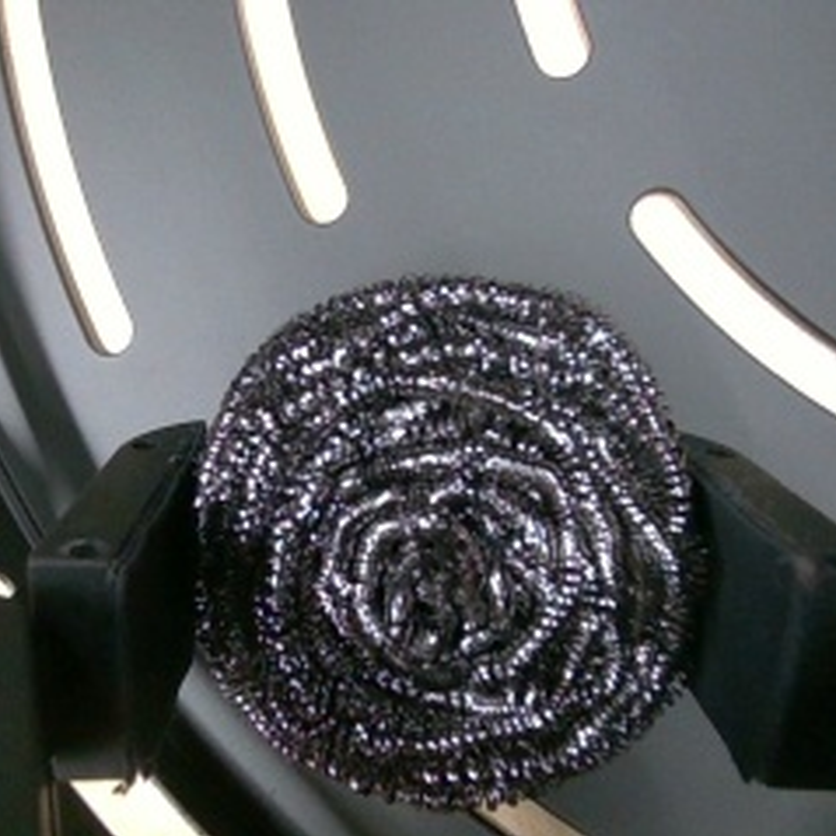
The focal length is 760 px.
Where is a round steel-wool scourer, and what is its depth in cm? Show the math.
Position in the image: (452, 557)
Edge pixels: (204, 543), (694, 543)
Size in pixels = 694 - 204 = 490 px
Actual size ≈ 5.2 cm
Depth = focal length * actual size / size in pixels = 760 * 5.2 / 490 = 8.1 cm
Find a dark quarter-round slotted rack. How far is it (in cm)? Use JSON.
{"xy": [746, 117], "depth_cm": 10.7}
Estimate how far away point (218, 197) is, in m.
0.120
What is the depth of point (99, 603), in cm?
6.6
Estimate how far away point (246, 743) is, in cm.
10.9
